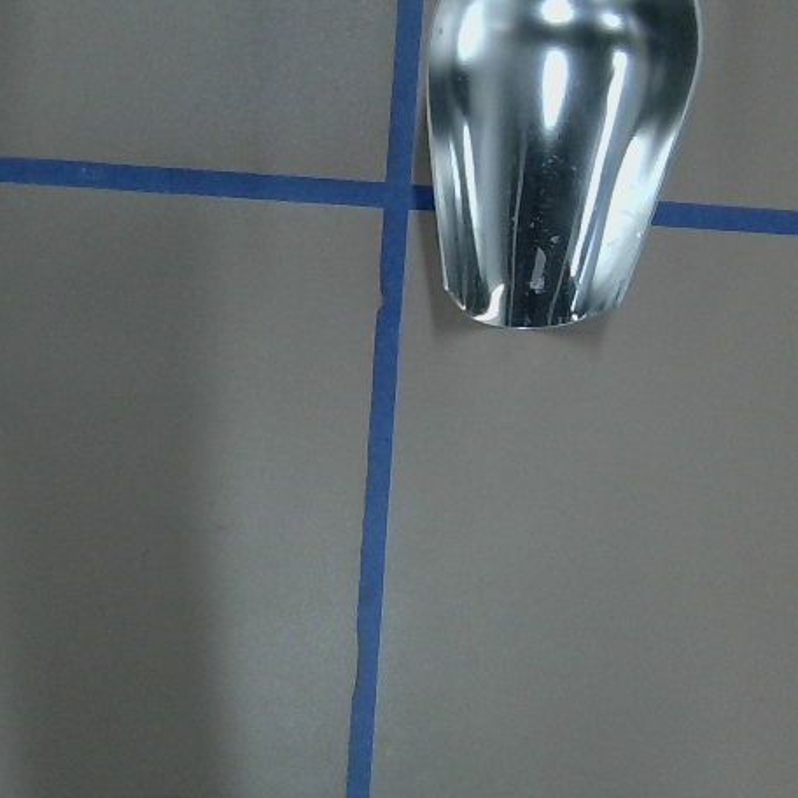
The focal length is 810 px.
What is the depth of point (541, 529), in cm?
33.8
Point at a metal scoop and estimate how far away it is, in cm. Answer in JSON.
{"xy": [564, 135], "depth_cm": 29.5}
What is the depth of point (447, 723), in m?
0.34
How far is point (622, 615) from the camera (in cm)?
34.3
